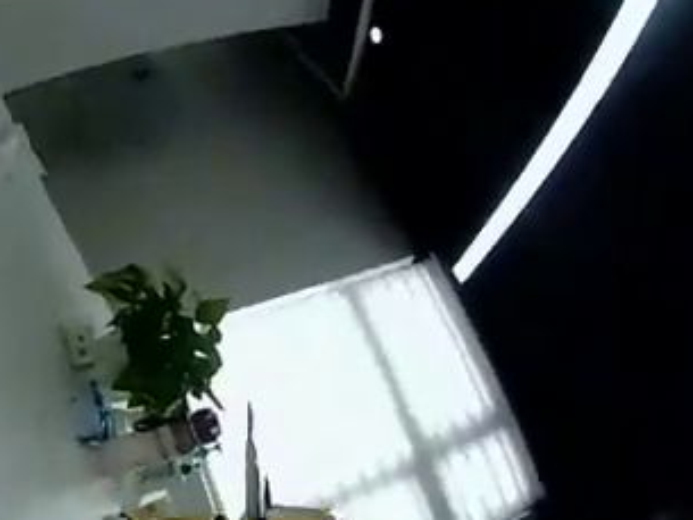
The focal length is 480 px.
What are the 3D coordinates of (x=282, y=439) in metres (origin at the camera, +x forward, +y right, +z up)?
(2.310, -0.300, -0.910)

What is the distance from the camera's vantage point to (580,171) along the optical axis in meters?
2.157

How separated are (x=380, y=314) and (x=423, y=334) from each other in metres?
0.288

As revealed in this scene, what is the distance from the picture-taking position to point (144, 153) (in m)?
2.866

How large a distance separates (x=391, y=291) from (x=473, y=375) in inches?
27.95

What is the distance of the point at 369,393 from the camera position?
8.360ft

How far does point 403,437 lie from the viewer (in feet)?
8.133

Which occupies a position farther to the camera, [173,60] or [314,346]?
[173,60]

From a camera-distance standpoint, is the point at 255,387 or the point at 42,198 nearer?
the point at 42,198

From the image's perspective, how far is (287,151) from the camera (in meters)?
3.157

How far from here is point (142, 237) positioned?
2594 mm

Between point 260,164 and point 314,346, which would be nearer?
point 314,346

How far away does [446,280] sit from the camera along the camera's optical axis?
118.99 inches

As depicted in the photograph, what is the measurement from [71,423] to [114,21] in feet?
7.765

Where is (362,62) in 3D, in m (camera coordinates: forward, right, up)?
(3.115, 0.160, 1.347)

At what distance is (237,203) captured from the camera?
9.398ft

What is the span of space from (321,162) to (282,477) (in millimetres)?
1992

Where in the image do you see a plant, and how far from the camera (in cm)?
[160, 341], 95.0 cm
